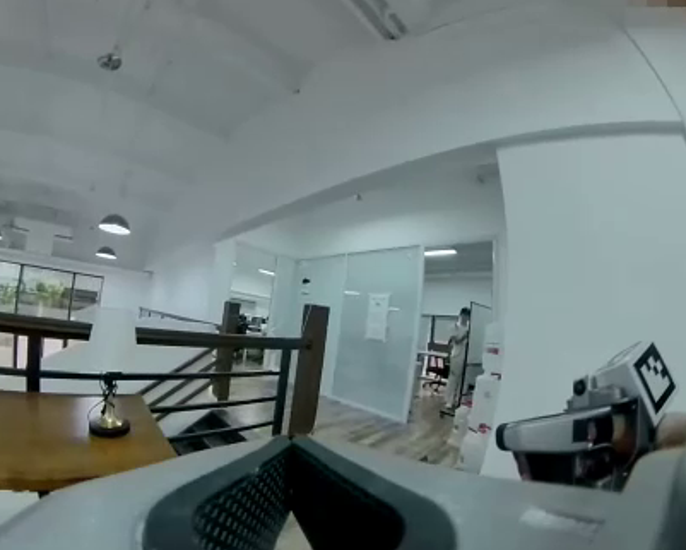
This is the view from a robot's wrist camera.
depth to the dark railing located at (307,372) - 181 cm.
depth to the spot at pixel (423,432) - 280 cm.
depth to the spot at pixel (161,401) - 203 cm.
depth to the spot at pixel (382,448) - 227 cm.
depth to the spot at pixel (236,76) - 238 cm.
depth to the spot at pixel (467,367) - 361 cm.
